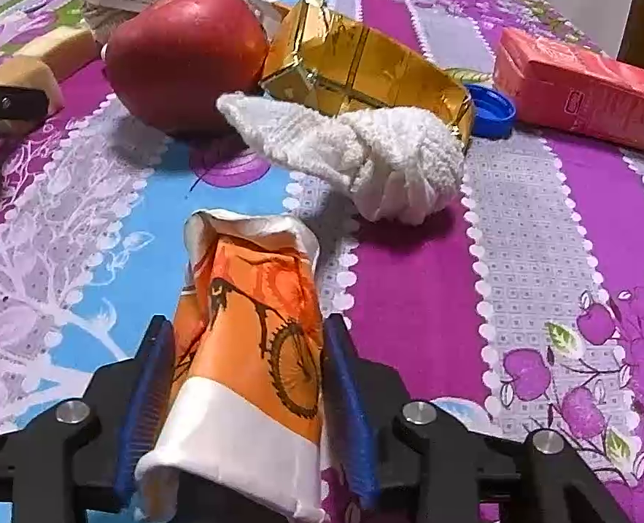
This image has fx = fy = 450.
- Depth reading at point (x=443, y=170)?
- roughly 149 millimeters
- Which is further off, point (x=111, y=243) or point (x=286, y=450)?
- point (x=111, y=243)
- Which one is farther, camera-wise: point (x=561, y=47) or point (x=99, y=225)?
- point (x=561, y=47)
